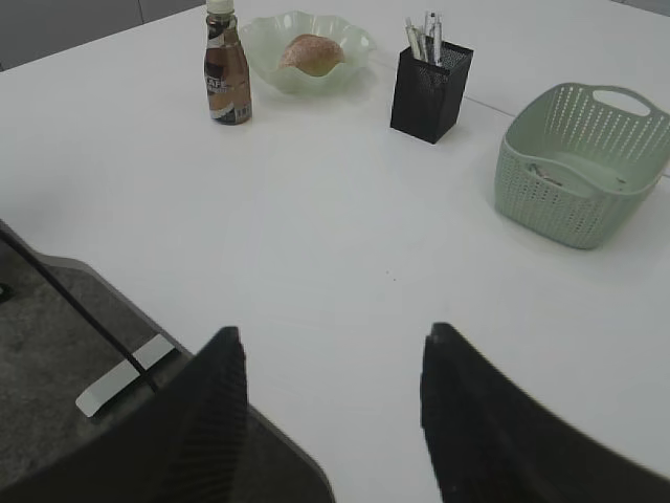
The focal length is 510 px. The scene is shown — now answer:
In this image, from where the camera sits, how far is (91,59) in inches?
33.14

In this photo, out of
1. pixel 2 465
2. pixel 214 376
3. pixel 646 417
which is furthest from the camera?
pixel 2 465

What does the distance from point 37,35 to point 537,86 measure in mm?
1219

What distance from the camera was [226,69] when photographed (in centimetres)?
65.6

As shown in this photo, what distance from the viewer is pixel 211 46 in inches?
25.33

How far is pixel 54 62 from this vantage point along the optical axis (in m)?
0.833

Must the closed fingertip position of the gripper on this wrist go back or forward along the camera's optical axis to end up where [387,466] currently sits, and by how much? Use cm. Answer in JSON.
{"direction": "forward", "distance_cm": 26.5}

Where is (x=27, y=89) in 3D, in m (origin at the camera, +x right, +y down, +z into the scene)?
(-0.459, -0.210, 0.768)

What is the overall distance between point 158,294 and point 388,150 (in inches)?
13.74

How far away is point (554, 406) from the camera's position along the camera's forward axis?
0.427 meters

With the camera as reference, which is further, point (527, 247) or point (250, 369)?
point (527, 247)

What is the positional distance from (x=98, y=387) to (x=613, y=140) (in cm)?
117.1

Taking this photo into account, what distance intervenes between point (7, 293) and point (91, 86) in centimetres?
92.3

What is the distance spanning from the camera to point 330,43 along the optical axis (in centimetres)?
77.9

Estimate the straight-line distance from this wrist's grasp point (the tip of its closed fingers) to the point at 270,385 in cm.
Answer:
33.2

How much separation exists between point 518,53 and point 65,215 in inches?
29.95

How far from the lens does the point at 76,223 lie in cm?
56.5

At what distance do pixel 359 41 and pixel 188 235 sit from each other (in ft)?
1.496

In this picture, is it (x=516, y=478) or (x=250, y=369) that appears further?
(x=250, y=369)

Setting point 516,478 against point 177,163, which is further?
point 177,163

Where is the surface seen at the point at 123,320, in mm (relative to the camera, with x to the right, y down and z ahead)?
(-569, 237, 1375)

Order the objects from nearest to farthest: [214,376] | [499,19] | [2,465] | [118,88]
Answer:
[214,376]
[118,88]
[499,19]
[2,465]

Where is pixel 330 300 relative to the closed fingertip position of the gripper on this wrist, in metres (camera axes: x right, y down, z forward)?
(-0.005, 0.042, 0.377)

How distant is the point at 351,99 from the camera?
777 millimetres

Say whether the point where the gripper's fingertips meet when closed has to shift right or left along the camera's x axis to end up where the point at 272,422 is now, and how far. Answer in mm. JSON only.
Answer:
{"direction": "left", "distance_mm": 50}

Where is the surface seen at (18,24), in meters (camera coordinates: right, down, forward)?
(-0.785, -0.509, 1.273)

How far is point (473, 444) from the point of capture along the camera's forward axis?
8.3 centimetres
